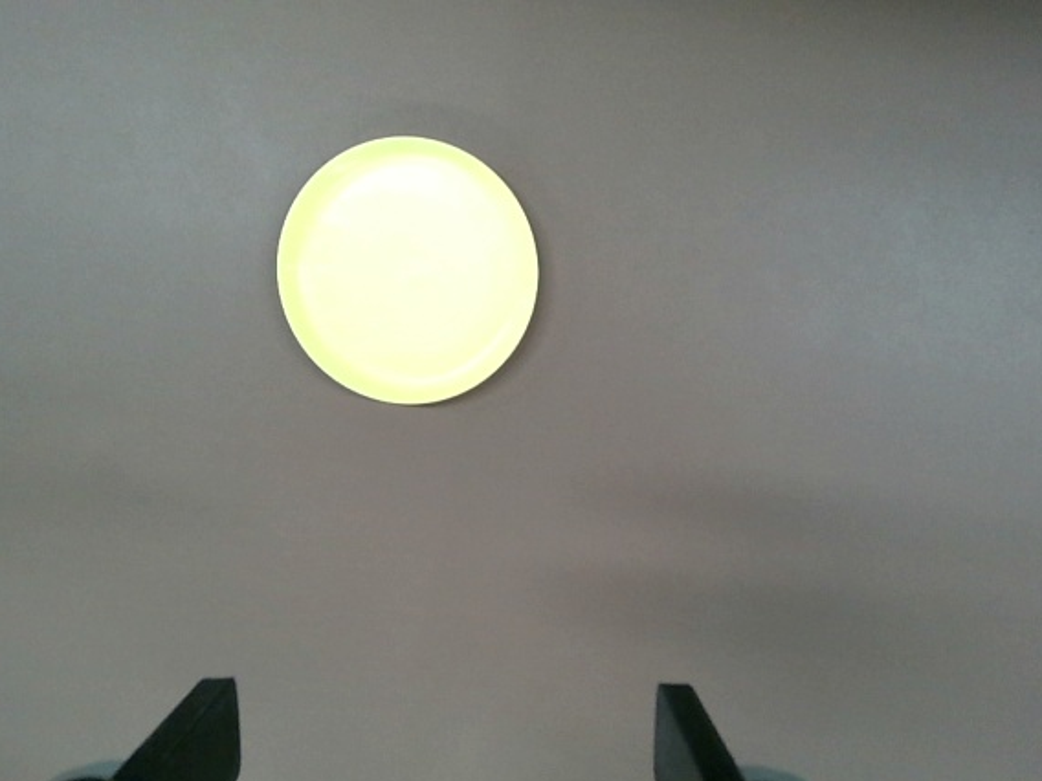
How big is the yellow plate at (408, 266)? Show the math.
Actual size ≈ 18.9 cm
Edges: (408, 136), (408, 404)
Apparent size = 404 - 136 = 268 px
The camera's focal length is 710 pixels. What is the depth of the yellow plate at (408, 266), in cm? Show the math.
Distance = focal length × actual size / apparent size = 710 × 18.9 / 268 = 50.1 cm
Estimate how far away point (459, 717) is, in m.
0.586
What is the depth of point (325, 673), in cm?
58.2
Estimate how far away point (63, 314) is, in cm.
53.2
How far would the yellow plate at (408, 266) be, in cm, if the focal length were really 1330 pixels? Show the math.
Distance = focal length × actual size / apparent size = 1330 × 18.9 / 268 = 93.8 cm
